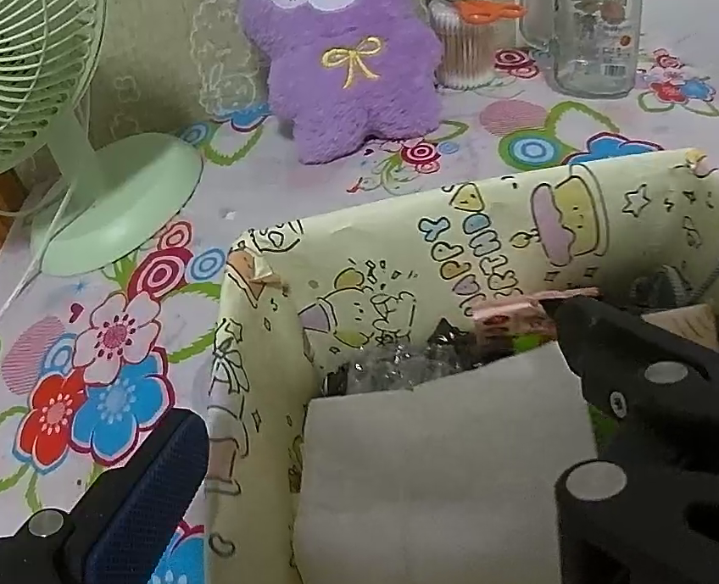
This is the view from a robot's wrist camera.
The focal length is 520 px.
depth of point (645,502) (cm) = 5.0
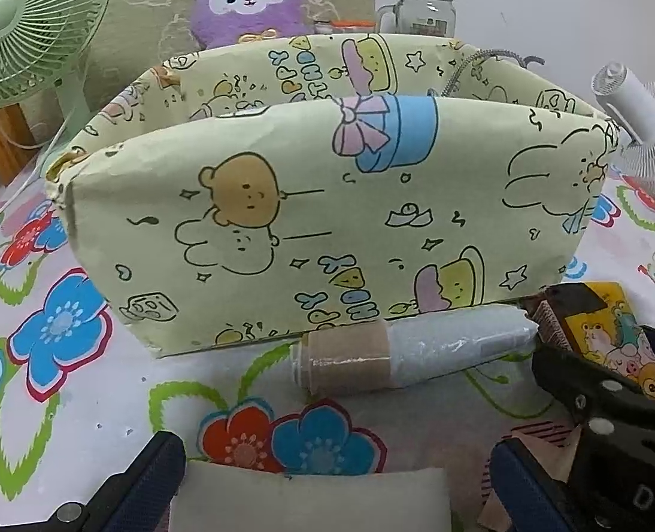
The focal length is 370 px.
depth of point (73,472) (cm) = 11.0
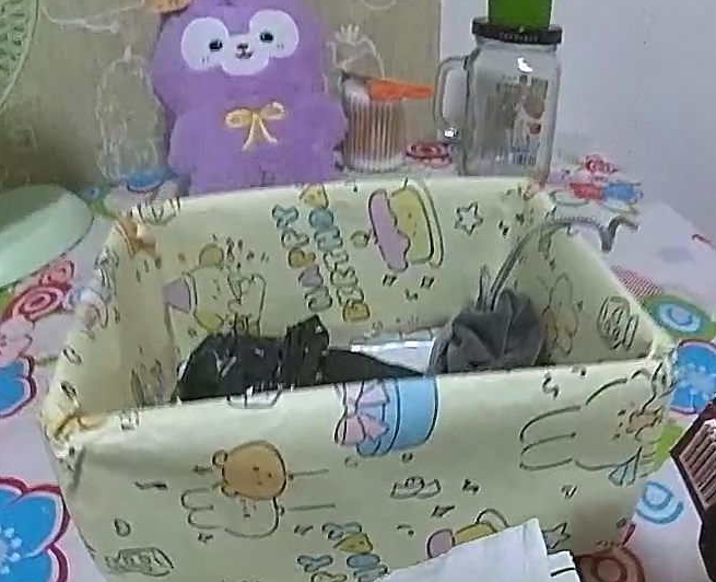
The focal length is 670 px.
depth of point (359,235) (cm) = 31.5
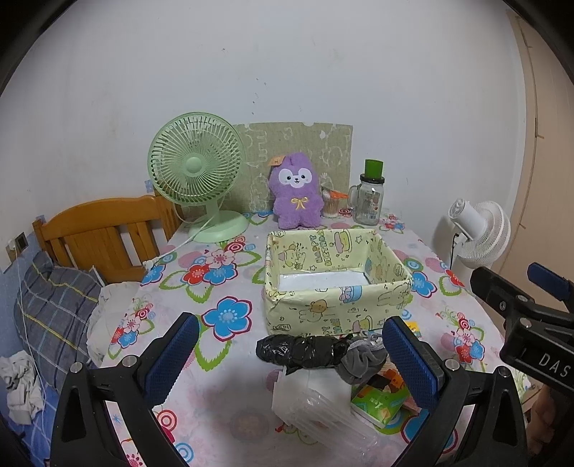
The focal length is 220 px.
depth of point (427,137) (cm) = 60.0
